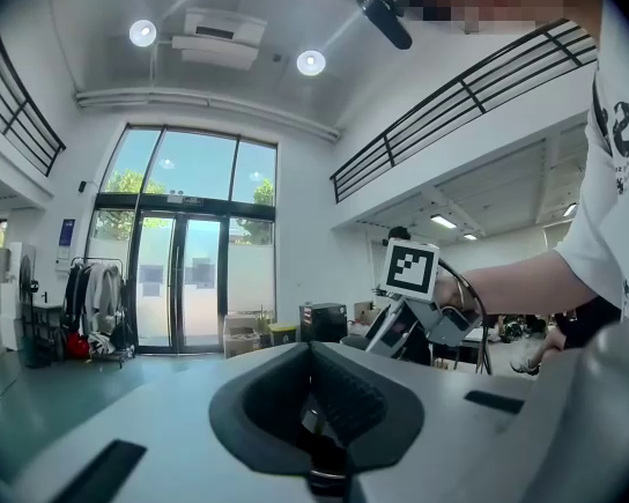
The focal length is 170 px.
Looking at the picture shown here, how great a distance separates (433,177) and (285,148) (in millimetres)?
4014

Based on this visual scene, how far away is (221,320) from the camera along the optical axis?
334.5 cm

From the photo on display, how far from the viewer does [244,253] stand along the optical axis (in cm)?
389.7

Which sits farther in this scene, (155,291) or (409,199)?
(409,199)

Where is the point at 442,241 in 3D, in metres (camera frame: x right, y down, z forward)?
(6.409, -0.565, 7.773)

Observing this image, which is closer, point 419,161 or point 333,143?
point 419,161

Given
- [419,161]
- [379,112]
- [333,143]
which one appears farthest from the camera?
[333,143]

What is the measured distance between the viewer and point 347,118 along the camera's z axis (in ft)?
15.555

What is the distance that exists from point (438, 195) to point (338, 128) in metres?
3.858

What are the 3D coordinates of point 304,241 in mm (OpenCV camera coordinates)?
(-255, -273, 4537)

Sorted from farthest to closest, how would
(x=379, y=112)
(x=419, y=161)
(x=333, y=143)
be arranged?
(x=333, y=143) > (x=379, y=112) > (x=419, y=161)

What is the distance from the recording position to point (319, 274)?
15.062 ft

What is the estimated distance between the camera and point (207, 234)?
354.1 cm

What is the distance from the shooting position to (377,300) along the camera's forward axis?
18.122ft

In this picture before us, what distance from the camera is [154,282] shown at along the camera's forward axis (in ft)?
9.144

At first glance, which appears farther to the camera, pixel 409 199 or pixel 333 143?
pixel 333 143

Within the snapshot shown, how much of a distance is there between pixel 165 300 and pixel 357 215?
4.641m

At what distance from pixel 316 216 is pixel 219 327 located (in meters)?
3.688

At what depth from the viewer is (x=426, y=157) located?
253.8 cm

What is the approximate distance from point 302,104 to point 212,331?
644.7cm

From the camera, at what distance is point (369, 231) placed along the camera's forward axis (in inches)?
229.20

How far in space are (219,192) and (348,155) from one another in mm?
3720

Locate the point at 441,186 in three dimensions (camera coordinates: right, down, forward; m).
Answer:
(2.778, -1.438, 3.300)
